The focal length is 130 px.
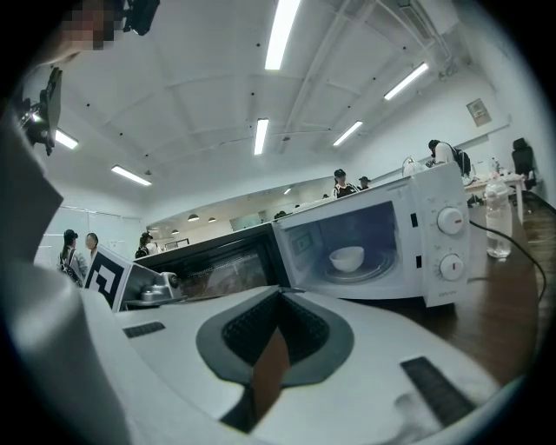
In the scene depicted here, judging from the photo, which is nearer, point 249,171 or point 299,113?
point 299,113

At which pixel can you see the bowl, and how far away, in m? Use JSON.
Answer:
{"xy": [347, 258], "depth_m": 0.305}

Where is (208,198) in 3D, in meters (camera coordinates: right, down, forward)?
(-2.026, -0.617, 3.447)

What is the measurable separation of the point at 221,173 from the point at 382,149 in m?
4.835

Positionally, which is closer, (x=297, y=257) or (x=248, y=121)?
(x=297, y=257)

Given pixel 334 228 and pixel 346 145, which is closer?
pixel 334 228

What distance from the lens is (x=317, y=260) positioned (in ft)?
1.564

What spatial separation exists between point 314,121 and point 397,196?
3.784m

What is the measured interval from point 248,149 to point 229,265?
3846 mm

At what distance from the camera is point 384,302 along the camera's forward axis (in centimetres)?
21.6

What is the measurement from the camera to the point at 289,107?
7.910ft

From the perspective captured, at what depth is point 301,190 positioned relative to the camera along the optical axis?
461.3 centimetres

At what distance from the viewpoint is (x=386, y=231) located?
1.258 ft

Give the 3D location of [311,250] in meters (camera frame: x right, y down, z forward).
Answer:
(0.127, 0.121, 0.502)

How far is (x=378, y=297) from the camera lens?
0.712 feet

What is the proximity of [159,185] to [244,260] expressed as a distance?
15.291 feet

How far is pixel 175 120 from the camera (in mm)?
1834

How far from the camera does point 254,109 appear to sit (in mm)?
2274
